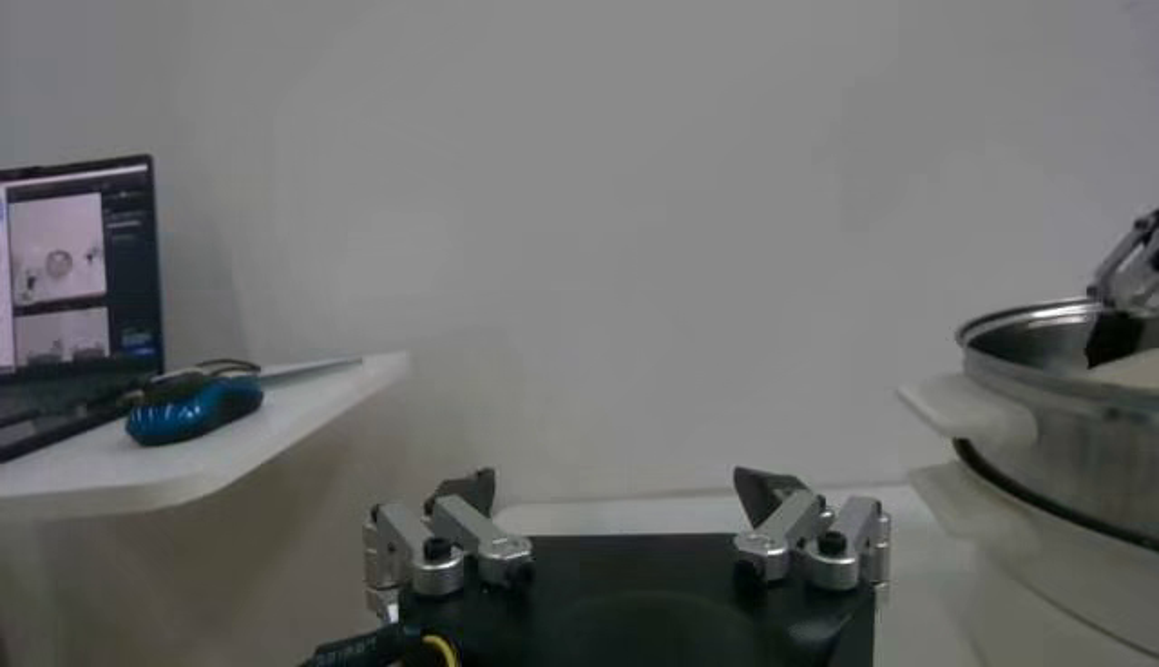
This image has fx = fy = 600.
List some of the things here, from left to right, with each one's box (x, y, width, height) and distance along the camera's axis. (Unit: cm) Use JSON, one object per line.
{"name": "laptop", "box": [0, 156, 163, 306], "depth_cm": 63.5}
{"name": "blue computer mouse", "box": [125, 372, 139, 74], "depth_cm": 38.7}
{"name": "metal steamer pot", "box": [898, 299, 261, 252], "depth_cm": 30.1}

